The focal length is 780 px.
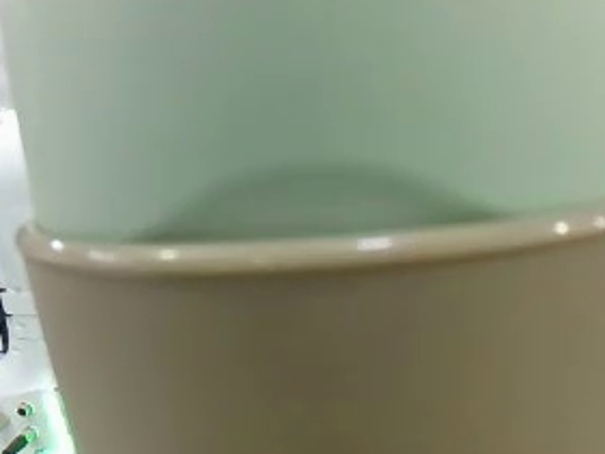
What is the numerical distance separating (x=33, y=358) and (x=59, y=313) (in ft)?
2.665

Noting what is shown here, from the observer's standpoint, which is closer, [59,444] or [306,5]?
[306,5]

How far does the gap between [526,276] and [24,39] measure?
1.91 inches

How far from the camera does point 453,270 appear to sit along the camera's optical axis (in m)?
0.058

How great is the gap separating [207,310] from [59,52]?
26 mm

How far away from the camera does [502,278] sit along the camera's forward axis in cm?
5.8

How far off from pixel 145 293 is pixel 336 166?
0.018 m

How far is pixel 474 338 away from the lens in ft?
0.194

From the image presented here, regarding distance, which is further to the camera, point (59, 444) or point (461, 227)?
point (59, 444)

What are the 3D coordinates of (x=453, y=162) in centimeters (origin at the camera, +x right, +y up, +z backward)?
(1.2, 0.5, -5.9)

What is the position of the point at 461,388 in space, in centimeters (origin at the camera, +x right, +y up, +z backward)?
(1.3, -1.3, -6.0)

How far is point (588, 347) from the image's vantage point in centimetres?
6.3

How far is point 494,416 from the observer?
0.061m

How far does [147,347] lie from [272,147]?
20 mm

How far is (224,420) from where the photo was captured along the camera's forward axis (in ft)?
0.205

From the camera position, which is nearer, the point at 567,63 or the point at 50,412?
the point at 567,63

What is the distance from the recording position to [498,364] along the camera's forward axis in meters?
0.060

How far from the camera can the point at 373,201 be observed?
0.059 meters

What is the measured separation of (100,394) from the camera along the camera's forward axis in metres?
0.068

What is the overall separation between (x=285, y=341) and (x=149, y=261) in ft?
0.042

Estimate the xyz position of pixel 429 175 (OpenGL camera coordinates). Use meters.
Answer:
(0.010, 0.004, -0.059)
